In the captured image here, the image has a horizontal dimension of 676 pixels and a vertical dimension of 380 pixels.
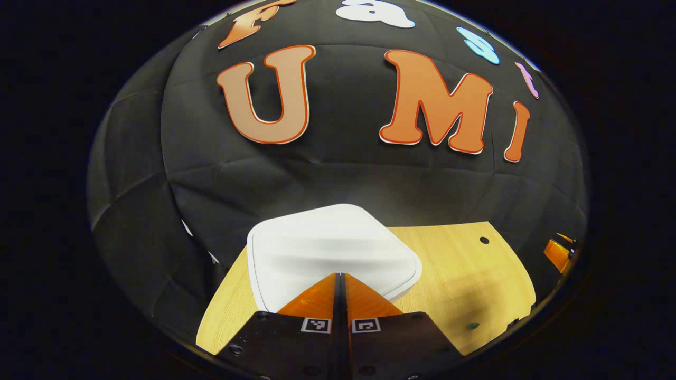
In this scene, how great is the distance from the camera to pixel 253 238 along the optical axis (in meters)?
0.23

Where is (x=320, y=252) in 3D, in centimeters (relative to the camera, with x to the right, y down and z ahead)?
(-2.4, 9.5, 22.7)

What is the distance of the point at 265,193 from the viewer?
618 millimetres

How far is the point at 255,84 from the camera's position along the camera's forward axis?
34.0 centimetres

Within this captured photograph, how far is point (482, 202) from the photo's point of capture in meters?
0.58

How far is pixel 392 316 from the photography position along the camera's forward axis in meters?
0.06

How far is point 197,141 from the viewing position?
418 mm

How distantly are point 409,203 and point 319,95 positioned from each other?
20.42 inches

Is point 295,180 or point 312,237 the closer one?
point 312,237

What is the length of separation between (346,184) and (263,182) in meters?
0.30

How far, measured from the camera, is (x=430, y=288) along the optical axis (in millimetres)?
399

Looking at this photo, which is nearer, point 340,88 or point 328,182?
point 340,88

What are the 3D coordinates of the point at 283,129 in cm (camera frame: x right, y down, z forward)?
(-15.2, -20.2, 42.3)

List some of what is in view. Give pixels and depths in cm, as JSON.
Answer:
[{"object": "garbage bin", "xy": [333, 253], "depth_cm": 22.6}]

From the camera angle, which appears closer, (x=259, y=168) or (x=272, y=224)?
(x=272, y=224)

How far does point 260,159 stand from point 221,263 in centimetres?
77.4

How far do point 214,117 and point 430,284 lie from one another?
95.0cm

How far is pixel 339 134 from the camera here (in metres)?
0.43
